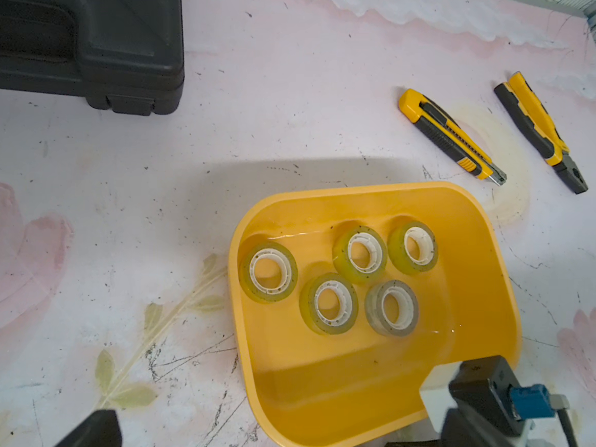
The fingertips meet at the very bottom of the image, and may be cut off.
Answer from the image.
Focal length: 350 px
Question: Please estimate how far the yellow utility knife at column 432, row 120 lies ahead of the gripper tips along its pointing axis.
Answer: ~13.1 in

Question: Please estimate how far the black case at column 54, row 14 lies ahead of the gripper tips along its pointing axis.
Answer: ~8.3 in

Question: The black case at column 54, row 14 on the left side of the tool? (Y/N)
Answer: Y

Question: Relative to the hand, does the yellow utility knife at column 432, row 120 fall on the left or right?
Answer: right

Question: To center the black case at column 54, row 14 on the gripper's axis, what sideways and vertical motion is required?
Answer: left by 6.1 in, then up by 4.2 in

